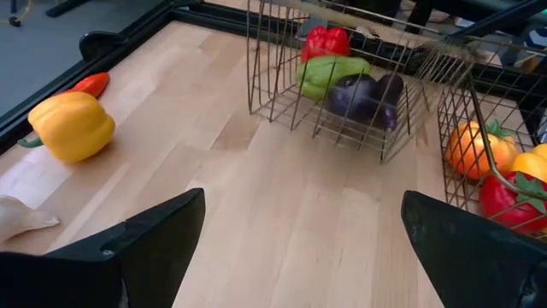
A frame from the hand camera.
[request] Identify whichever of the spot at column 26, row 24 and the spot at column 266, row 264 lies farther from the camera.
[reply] The spot at column 26, row 24.
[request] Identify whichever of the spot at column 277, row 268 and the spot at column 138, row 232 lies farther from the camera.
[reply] The spot at column 277, row 268.
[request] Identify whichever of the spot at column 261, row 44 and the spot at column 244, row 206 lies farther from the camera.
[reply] The spot at column 261, row 44.
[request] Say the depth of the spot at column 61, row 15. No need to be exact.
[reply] 217 centimetres.
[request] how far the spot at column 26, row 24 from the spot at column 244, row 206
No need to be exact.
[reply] 272 centimetres.
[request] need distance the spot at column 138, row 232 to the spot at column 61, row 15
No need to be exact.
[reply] 291 centimetres.
